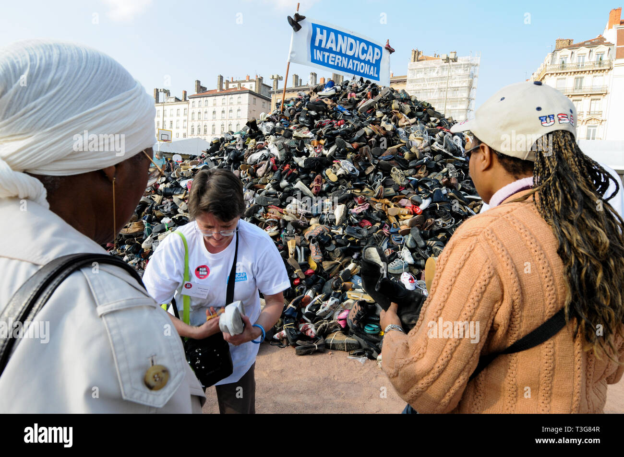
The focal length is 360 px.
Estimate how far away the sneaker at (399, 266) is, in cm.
569.9
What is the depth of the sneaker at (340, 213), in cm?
655.1
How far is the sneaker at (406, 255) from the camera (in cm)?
584.0
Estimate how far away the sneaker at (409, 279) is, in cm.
504.1
